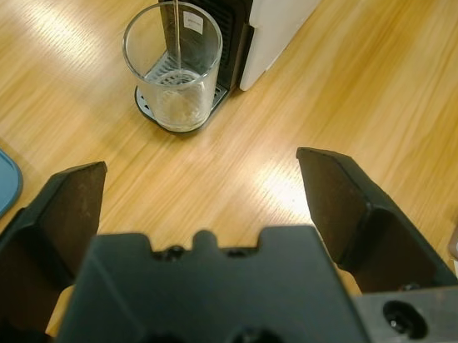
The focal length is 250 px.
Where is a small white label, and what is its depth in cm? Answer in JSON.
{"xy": [191, 22], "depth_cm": 19.2}
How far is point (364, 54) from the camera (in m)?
0.306
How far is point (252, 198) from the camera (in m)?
0.262
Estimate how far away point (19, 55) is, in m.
0.298
